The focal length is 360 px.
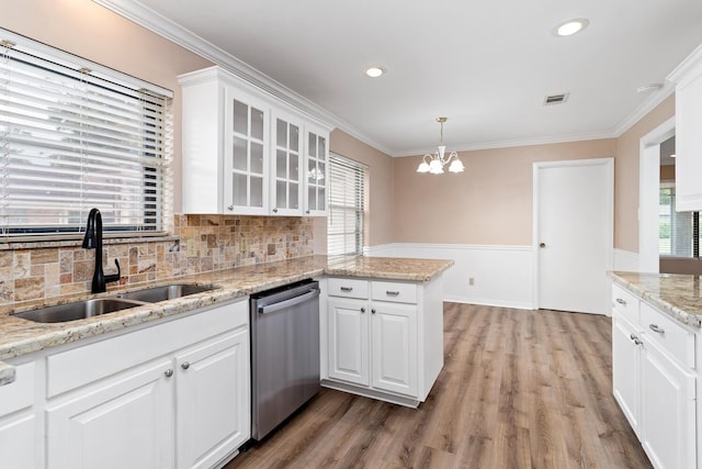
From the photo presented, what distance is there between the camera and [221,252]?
254 centimetres

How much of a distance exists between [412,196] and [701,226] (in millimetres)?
5396

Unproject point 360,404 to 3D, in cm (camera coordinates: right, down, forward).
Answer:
(6, 115, 246)

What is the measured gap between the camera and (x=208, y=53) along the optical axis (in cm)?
242

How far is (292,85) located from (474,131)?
2527 millimetres

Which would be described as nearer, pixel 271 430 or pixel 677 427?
pixel 677 427

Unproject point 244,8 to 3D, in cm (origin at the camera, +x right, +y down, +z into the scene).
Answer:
(-59, -125, 201)

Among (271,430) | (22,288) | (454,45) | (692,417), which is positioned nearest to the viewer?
(692,417)

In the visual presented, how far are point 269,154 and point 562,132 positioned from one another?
3.94 metres

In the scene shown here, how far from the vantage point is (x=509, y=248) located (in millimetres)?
5113

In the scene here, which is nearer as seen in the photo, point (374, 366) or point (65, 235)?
point (65, 235)

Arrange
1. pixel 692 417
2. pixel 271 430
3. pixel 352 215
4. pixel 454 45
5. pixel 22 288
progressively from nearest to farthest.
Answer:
pixel 692 417, pixel 22 288, pixel 271 430, pixel 454 45, pixel 352 215

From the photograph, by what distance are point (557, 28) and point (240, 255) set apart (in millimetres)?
2554

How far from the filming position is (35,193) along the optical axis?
164cm

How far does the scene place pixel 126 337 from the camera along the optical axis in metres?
1.32

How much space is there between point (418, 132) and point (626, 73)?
2223mm

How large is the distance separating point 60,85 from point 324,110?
240 cm

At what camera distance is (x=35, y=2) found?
1.61 metres

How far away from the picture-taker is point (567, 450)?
195 centimetres

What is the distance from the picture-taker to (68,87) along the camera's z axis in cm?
174

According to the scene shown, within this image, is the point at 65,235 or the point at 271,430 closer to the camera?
the point at 65,235

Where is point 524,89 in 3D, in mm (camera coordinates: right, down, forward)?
(1521, -1267, 3172)

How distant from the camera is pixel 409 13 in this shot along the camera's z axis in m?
2.06
